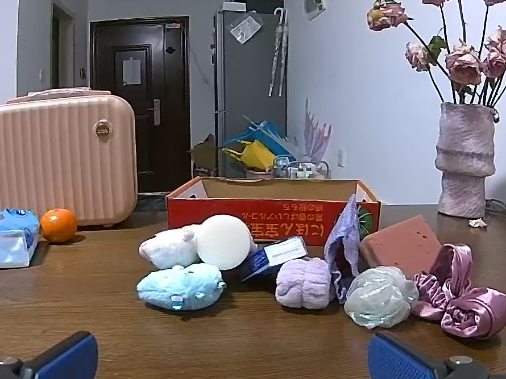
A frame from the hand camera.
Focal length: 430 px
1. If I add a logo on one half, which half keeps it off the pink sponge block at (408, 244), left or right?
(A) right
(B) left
B
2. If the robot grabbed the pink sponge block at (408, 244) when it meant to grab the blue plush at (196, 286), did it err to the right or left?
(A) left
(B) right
B
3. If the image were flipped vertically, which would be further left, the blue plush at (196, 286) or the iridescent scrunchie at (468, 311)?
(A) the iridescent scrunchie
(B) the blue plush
B
